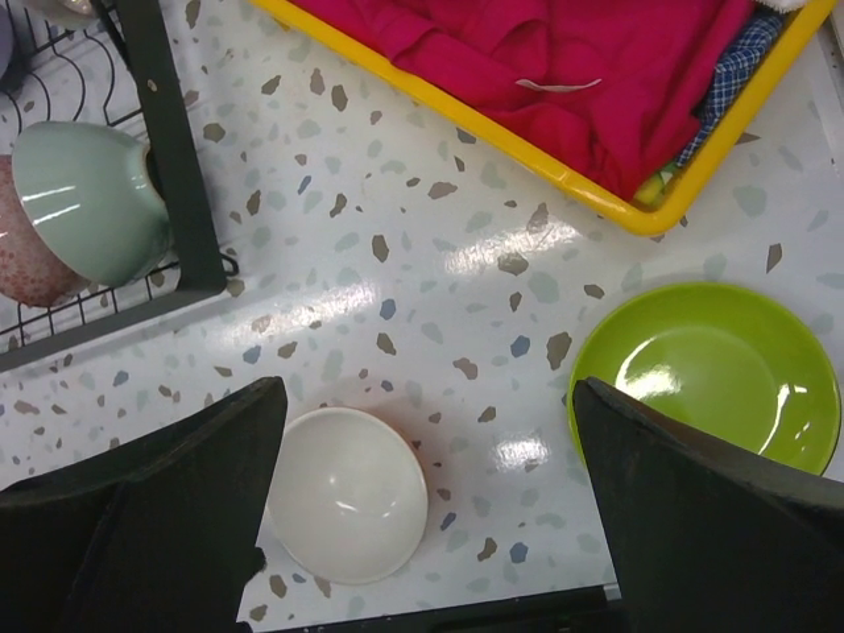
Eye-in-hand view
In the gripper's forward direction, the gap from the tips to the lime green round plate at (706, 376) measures 9.9 centimeters.
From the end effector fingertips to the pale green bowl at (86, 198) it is 29.7 centimeters.
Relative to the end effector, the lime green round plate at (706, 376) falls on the right.
